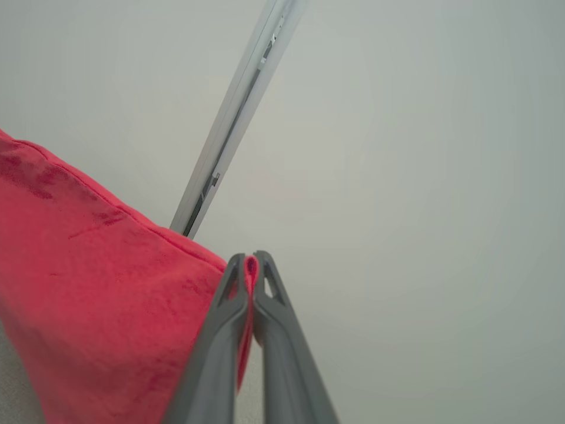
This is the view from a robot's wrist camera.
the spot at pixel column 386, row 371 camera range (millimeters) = 648
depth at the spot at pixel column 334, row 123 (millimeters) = 591
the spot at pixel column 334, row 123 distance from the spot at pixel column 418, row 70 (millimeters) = 160
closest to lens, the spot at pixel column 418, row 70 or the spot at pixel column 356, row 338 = spot at pixel column 418, row 70
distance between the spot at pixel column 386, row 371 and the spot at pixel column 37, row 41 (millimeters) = 1171
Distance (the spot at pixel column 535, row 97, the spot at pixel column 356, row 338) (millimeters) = 542
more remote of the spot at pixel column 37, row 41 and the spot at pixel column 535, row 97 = spot at pixel column 37, row 41
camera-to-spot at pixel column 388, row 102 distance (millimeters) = 566
